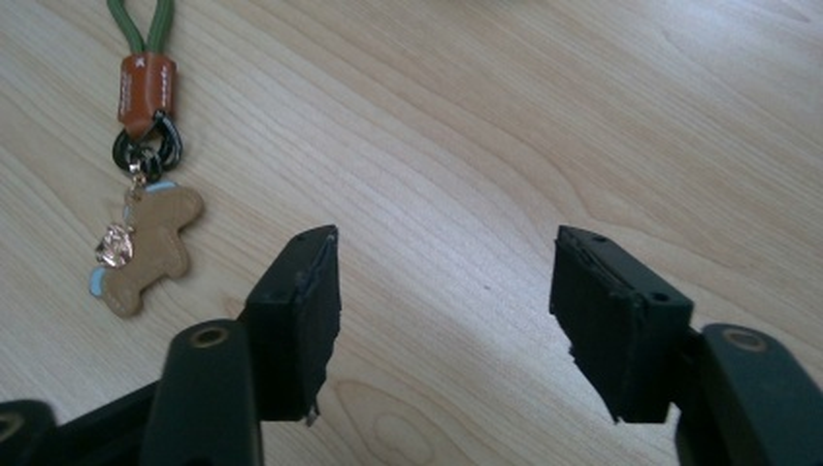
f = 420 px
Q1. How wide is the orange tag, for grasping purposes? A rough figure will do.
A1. 2 centimetres

